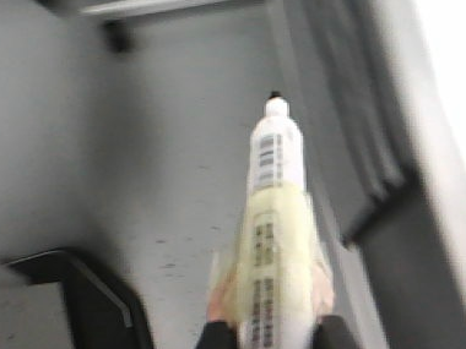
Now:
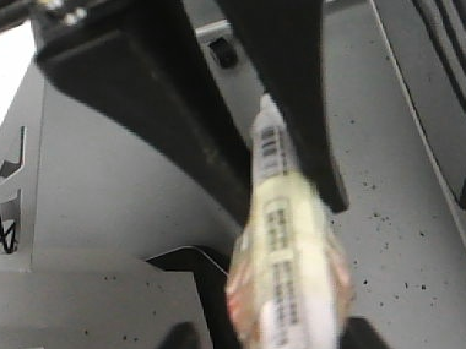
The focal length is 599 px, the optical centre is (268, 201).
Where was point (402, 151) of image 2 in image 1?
hidden
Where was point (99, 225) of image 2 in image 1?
out of view
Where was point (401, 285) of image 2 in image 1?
hidden
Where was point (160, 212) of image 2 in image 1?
[26, 207]
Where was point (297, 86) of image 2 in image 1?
moved
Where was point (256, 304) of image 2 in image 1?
moved
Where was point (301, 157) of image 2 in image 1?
moved
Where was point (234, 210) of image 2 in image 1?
moved
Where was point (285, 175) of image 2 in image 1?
moved
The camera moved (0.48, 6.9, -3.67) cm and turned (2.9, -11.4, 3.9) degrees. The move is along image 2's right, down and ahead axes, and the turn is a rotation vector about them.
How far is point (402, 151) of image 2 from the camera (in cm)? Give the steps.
Match in image 1: hidden, so can't triangulate
Estimated depth ≈ 115.8 cm
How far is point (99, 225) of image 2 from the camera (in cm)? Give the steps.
Match in image 1: out of view, so can't triangulate
Estimated depth ≈ 122.5 cm
